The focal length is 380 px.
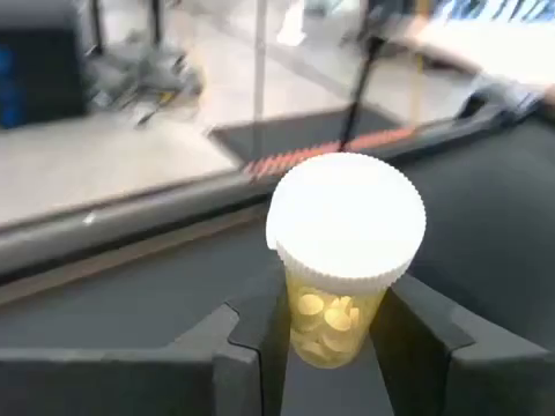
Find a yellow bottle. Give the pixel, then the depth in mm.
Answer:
[338,277], 64 mm

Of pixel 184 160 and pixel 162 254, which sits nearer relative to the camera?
pixel 162 254

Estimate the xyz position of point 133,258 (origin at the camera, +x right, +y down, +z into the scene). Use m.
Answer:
(-0.098, 0.034, 0.257)

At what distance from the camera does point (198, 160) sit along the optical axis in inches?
80.11

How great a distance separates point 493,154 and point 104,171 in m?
1.73

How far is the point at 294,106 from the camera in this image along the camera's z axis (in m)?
2.85

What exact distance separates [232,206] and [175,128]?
2109 mm

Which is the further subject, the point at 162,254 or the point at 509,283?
the point at 509,283

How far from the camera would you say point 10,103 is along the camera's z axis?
1.90m

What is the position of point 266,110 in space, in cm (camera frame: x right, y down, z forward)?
(-7.9, -70.7, 272.2)

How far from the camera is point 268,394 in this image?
72 mm

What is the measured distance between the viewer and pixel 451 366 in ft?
0.18

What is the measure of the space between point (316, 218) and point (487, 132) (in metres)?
0.60

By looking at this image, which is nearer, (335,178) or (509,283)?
(335,178)

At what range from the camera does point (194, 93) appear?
2.78 meters

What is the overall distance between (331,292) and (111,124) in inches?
94.56

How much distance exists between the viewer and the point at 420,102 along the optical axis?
337.7cm

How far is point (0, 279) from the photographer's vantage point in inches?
8.54
